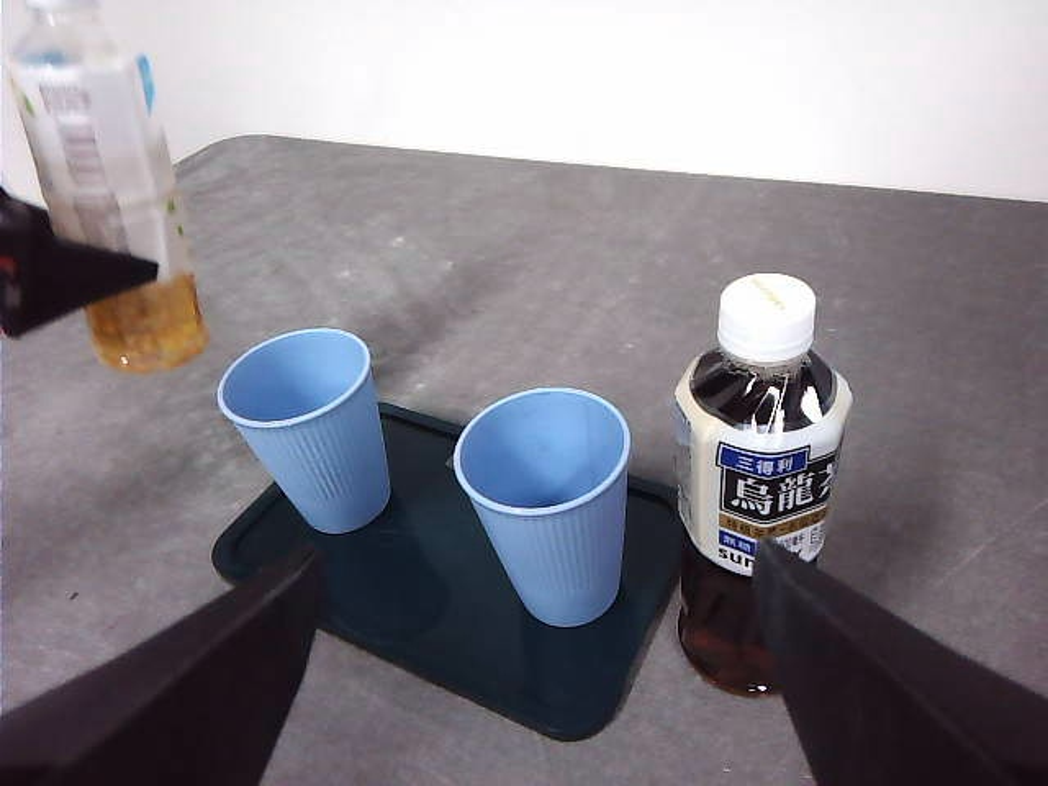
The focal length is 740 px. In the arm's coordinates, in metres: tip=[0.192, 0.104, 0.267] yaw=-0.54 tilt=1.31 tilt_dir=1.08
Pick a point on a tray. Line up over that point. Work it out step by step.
Tray: at (411, 590)
Spot straight below the gripper: below the picture
Gap right in the picture ≈ -0.112 m
Gap up in the picture ≈ 0.186 m
Picture right, in the arm's axes = (cos(yaw), sin(yaw)) = (cos(-0.54), sin(-0.54)) = (0.858, -0.514)
Picture up, in the arm's axes = (-sin(yaw), cos(yaw)) = (0.514, 0.858)
Move = gap right × picture right + gap up × picture up = -0.112 × (0.858, -0.514) + 0.186 × (0.514, 0.858) = (0.000, 0.217) m
Target = tip + move = (0.192, 0.104) + (0.000, 0.217) = (0.192, 0.321) m
Length of the move = √(0.000² + 0.217²) = 0.217 m
Lined up before the move (within 0.02 m)? 0.217 ≥ 0.02, so no
